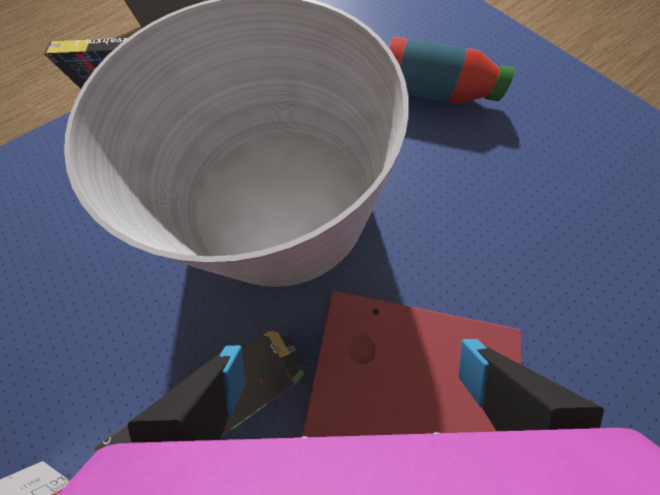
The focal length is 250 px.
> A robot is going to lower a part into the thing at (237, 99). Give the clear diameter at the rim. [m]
0.184
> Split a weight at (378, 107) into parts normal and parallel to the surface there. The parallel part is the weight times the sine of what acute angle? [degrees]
85
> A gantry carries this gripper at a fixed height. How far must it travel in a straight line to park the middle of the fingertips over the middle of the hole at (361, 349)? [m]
0.012
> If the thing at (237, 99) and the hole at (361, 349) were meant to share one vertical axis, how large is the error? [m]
0.154
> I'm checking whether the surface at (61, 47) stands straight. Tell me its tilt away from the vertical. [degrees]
88
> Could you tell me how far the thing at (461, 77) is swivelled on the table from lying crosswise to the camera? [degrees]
16
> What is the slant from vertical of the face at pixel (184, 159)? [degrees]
5
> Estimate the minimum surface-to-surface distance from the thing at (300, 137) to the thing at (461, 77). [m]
0.080
